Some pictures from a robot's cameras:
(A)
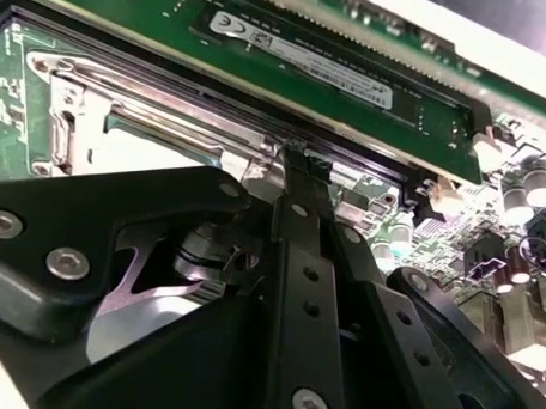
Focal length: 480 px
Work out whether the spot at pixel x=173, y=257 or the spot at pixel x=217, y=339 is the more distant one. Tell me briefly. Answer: The spot at pixel x=173, y=257 is deeper.
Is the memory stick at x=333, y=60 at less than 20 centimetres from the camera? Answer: Yes.
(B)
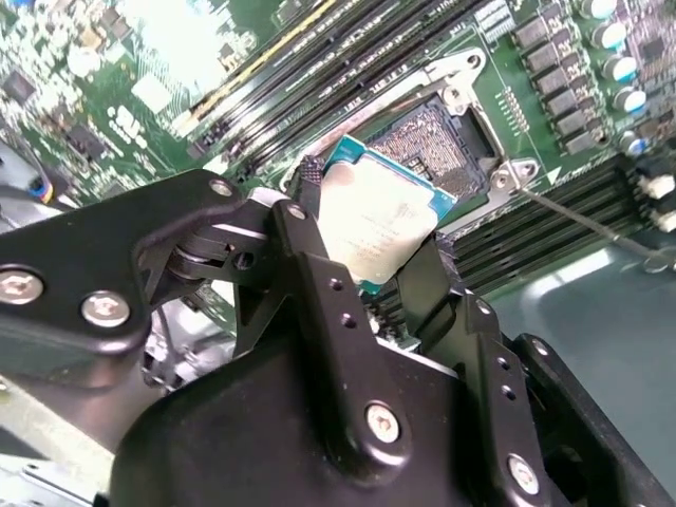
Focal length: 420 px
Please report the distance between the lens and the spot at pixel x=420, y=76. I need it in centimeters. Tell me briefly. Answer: Close to 16.7 centimetres.
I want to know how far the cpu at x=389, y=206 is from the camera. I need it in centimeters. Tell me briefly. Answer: It's 14.2 centimetres away.
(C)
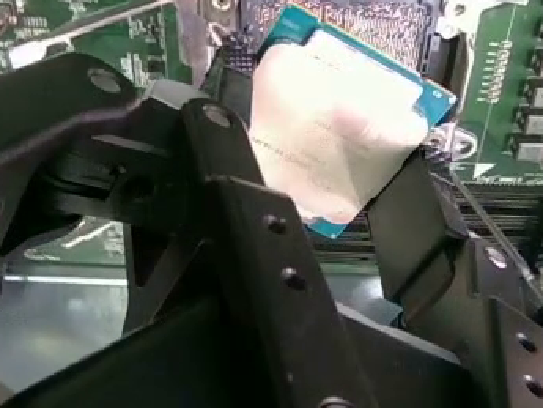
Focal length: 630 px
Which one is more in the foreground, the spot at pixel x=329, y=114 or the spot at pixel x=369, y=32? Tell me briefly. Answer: The spot at pixel x=329, y=114, by the look of it.
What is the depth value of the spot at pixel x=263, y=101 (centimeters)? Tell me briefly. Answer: That's 14.2 centimetres.
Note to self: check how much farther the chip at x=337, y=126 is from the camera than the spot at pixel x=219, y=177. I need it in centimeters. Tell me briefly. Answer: That's about 5.2 centimetres.
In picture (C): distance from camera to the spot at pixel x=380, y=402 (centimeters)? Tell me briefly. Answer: Roughly 7.7 centimetres.
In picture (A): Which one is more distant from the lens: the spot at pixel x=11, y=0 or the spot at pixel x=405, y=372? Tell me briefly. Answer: I think the spot at pixel x=11, y=0.
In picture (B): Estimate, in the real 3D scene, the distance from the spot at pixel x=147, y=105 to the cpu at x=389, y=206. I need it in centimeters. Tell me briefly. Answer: About 11.6 centimetres, straight-line.
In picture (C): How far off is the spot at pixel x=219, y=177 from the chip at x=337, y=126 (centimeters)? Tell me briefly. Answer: Best guess: 5.9 centimetres.
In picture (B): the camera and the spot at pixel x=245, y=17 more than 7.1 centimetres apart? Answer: Yes.
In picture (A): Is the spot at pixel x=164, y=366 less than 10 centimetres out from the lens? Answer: Yes.
